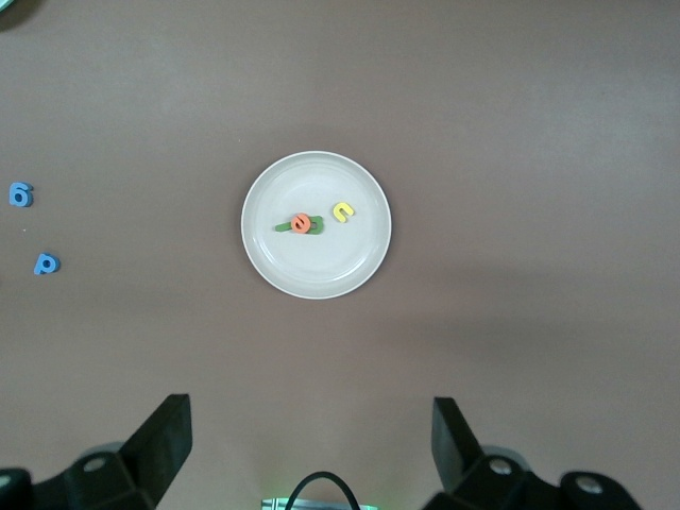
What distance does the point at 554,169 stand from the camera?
1.792 feet

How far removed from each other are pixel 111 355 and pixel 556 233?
2.206 feet

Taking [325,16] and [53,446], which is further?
[53,446]

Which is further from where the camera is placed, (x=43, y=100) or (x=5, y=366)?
(x=5, y=366)

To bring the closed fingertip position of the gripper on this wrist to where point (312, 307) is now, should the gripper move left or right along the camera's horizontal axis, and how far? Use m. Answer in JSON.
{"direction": "left", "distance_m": 0.032}

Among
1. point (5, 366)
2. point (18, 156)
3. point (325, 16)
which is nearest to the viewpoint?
point (325, 16)

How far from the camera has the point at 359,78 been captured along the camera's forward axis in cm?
52.6

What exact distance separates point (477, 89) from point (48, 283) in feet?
2.162

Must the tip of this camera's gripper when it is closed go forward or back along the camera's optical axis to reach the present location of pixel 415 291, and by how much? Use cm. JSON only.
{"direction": "forward", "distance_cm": 41.8}

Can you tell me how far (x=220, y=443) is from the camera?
2.109 feet

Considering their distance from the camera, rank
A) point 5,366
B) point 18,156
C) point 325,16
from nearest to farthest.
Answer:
point 325,16 < point 18,156 < point 5,366

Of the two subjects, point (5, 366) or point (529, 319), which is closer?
point (529, 319)

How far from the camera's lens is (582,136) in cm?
53.7

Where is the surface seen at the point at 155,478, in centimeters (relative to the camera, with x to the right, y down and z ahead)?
(-5.6, 6.6, 12.1)

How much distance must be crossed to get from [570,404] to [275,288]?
472mm

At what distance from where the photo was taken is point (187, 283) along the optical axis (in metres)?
0.592

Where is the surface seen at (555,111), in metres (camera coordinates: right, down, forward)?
(0.277, -0.190, 0.531)

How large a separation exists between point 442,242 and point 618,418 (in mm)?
386

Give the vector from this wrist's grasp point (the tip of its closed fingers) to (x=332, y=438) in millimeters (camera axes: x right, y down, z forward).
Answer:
(-5, 221, 469)

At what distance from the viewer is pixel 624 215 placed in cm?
55.5

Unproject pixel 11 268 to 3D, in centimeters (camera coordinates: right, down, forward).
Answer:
(-48.1, 1.7, 59.2)

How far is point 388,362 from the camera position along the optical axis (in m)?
0.604

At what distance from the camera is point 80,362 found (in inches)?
24.53

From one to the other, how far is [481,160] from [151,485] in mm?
527

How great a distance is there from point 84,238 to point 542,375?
692 mm

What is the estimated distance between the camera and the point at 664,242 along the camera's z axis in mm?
559

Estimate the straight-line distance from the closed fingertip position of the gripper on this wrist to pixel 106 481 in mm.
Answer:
80
